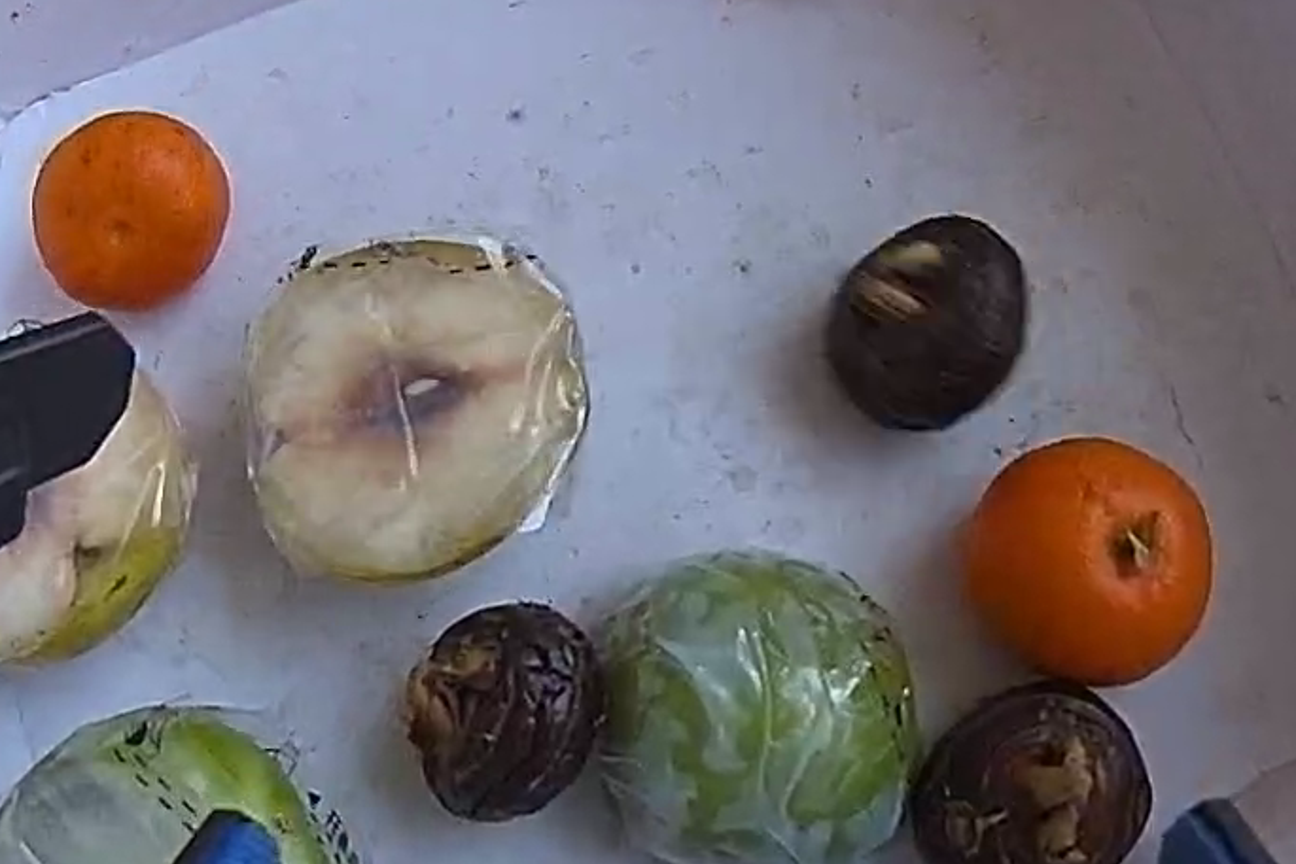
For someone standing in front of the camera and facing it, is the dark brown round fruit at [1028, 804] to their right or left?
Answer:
Left.
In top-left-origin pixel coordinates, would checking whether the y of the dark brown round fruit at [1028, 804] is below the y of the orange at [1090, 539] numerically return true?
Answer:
No.
